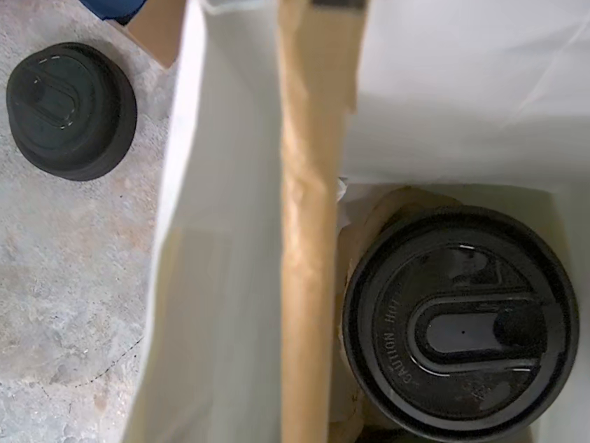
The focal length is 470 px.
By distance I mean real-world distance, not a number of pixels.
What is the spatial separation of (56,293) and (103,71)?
0.16 m

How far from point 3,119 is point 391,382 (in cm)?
35.9

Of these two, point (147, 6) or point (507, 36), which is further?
point (147, 6)

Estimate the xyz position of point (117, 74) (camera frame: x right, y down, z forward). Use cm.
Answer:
(-12.5, -9.5, 35.0)

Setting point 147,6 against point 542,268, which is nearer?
point 542,268

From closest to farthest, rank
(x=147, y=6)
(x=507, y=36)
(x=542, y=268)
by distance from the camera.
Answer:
(x=507, y=36) < (x=542, y=268) < (x=147, y=6)

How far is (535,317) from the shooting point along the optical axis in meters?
0.16

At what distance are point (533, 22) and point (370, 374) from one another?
141mm

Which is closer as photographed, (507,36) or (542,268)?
(507,36)

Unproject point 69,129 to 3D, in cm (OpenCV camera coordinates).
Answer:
(-15.5, -5.8, 33.8)

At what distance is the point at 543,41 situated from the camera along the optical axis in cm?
7.0

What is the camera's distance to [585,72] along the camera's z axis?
0.08 metres

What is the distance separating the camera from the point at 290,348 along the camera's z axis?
72 millimetres

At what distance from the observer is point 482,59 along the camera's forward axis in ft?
0.25

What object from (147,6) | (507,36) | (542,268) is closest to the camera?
(507,36)

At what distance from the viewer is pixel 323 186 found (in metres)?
0.07

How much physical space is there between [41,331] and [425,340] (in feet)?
1.02

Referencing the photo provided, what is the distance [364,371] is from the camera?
184 millimetres

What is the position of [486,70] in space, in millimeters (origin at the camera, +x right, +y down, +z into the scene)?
(31, -22, 79)

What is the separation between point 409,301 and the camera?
176 millimetres

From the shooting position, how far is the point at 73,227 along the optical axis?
363 millimetres

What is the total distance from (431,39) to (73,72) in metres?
0.33
